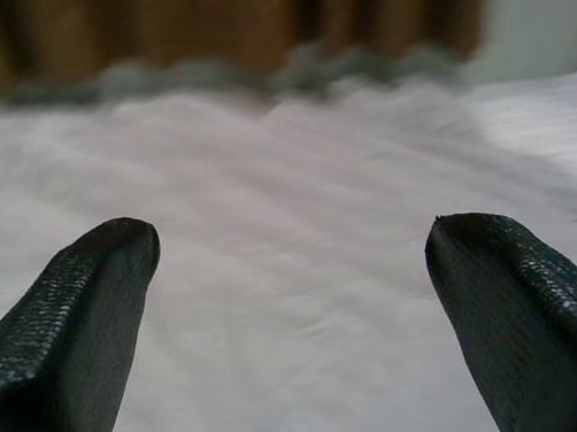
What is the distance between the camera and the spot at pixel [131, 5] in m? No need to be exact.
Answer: 0.82
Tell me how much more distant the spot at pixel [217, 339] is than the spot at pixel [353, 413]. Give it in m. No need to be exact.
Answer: 0.06
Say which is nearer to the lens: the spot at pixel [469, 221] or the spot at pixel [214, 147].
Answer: spot at pixel [469, 221]
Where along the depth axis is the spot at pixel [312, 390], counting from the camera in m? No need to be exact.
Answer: 0.43
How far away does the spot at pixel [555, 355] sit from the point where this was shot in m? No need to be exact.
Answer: 0.07
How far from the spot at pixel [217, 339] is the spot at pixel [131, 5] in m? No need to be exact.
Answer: 0.66
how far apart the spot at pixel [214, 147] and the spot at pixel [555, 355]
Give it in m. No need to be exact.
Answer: 0.77
